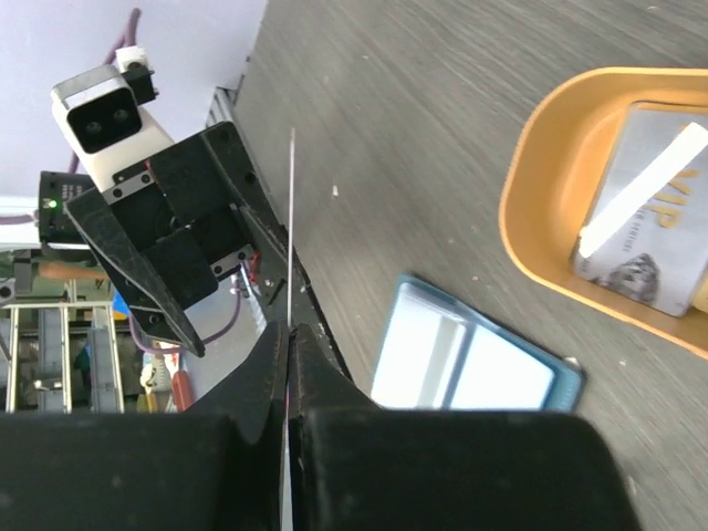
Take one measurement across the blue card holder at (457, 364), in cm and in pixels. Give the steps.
Physical size ~ 13.8 cm
Edges: (384, 337), (581, 389)
Size in pixels = sqrt((581 - 384)**2 + (389 - 337)**2) = 204 px
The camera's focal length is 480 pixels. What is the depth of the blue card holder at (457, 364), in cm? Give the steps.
Depth = focal length * physical size / size in pixels = 480 * 13.8 / 204 = 32.5 cm
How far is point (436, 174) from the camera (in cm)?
35.9
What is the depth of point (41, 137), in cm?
76.4
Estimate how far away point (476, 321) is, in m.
0.315
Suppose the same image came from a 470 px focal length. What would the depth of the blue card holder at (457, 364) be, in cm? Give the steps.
Depth = focal length * physical size / size in pixels = 470 * 13.8 / 204 = 31.8 cm
